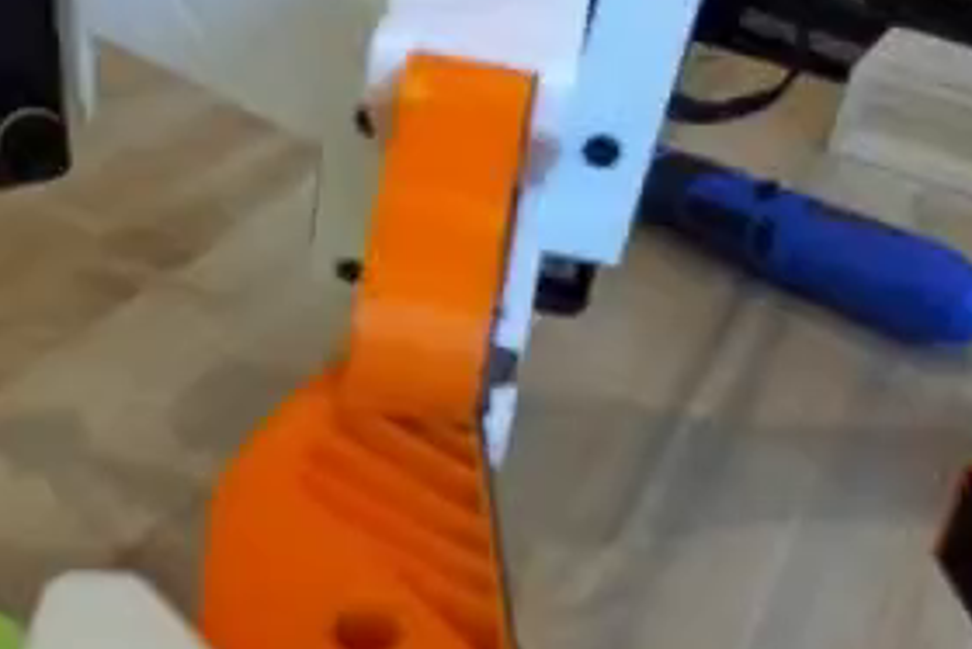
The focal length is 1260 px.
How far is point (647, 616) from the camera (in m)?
0.41
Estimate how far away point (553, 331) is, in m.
0.55
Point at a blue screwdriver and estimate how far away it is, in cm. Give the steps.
Pixel: (876, 272)
Endpoints: (819, 302), (851, 214)
Apparent span = sqrt((851 - 819)^2 + (302 - 214)^2) = 94 px
True span: about 4.2 cm
Distance = focal length * true span / apparent span = 1260 * 4.2 / 94 = 56.3 cm
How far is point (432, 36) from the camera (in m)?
0.18
